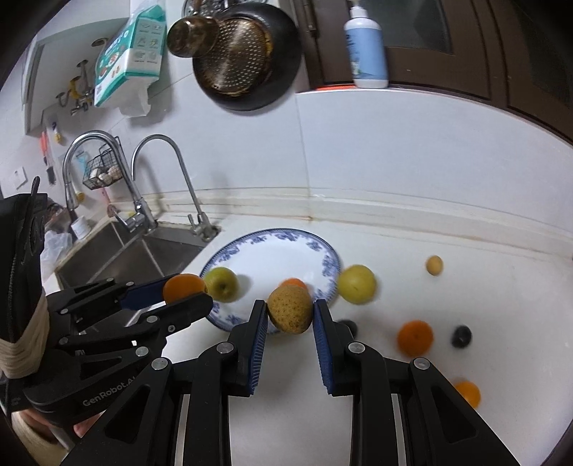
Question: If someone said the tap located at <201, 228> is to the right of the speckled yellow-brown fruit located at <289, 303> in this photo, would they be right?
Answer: no

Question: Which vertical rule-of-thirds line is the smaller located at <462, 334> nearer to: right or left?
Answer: right

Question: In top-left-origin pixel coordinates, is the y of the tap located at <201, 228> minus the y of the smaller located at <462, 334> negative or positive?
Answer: negative

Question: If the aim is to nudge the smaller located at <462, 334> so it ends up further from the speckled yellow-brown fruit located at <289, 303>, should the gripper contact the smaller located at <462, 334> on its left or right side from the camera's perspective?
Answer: left

